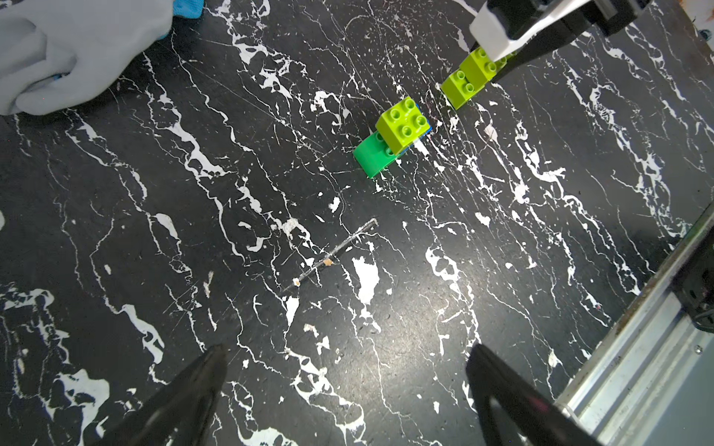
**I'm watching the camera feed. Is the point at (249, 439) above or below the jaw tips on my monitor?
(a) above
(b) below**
b

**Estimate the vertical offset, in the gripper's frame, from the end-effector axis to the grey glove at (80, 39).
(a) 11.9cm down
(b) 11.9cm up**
b

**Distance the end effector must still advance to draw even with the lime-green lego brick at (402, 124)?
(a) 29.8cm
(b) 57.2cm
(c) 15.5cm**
c

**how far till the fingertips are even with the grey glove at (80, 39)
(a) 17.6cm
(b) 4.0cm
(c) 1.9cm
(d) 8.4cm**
a

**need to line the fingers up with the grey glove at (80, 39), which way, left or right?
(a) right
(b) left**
b

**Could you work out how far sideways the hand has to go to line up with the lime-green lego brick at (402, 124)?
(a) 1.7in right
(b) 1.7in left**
a

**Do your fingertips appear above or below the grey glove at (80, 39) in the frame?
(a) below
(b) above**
a

